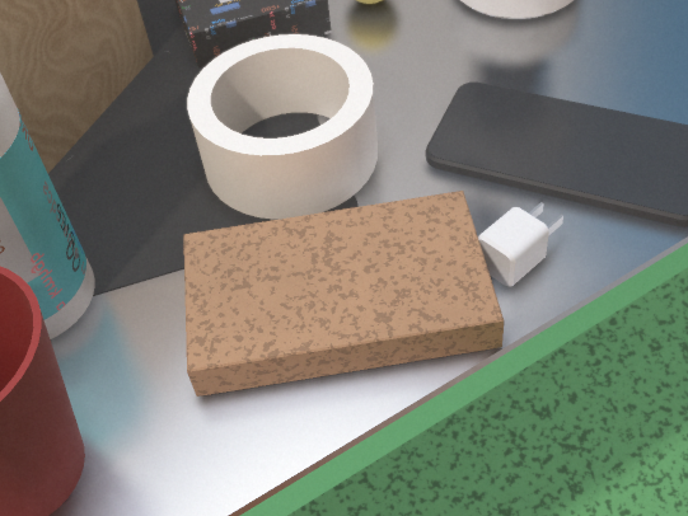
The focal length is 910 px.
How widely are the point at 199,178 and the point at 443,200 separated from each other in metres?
0.15

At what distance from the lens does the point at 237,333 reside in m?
0.42

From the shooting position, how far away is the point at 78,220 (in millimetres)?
507

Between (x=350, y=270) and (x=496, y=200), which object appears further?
(x=496, y=200)

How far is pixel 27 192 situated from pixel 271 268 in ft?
0.39

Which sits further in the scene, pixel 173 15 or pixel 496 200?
pixel 173 15

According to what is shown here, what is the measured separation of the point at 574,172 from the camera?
1.605 ft

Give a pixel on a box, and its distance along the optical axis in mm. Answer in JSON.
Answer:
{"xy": [336, 294], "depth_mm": 429}

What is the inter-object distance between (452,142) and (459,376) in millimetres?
150

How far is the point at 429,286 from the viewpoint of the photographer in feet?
1.40

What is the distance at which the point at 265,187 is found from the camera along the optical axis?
477 mm

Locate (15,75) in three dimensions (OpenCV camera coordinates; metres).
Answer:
(-0.177, -0.099, 0.488)

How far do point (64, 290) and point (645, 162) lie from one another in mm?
311

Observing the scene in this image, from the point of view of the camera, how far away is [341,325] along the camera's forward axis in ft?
1.37

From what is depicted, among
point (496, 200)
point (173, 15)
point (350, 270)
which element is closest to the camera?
point (350, 270)

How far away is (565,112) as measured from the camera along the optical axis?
20.50 inches

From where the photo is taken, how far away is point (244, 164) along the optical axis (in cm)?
46.7

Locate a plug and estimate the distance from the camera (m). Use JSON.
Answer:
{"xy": [516, 243], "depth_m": 0.437}

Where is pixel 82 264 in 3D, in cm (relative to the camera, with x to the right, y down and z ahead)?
(-13.2, 0.4, 45.7)
